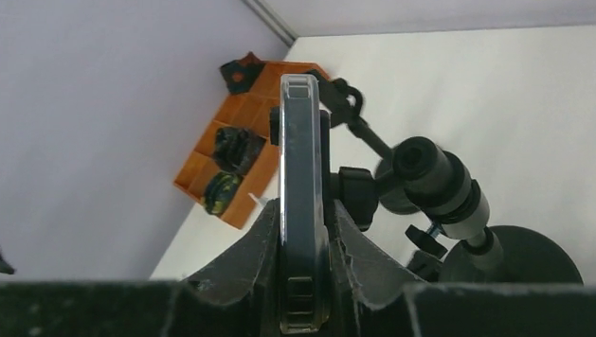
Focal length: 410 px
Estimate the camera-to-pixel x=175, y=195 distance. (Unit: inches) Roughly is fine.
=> About 38 in.
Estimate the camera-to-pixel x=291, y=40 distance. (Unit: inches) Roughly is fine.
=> About 40 in.
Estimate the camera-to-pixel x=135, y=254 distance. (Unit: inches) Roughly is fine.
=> About 37 in.
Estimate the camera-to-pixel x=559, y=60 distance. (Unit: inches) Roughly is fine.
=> About 20 in.
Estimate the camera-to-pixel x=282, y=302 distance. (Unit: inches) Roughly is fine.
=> About 4 in.
